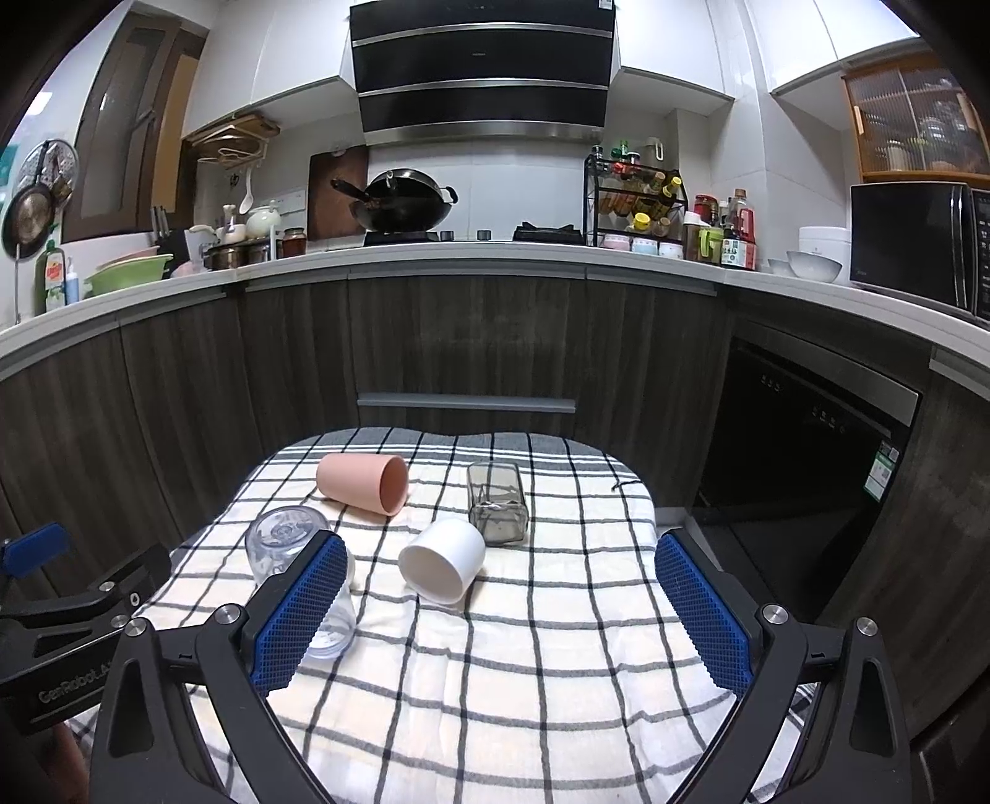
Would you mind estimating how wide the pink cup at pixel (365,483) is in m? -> ~0.068 meters
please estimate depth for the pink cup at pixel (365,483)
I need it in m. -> ~0.420 meters
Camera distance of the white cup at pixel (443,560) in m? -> ~0.306 meters
